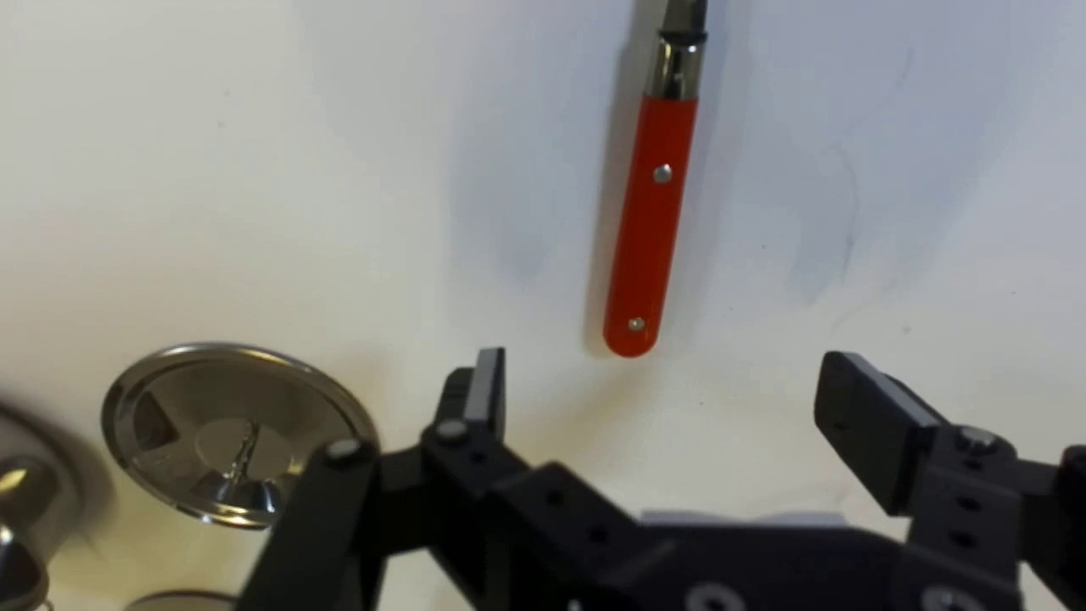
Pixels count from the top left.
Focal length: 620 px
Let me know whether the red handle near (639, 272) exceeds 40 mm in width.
No.
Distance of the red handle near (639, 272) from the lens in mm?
196 mm.
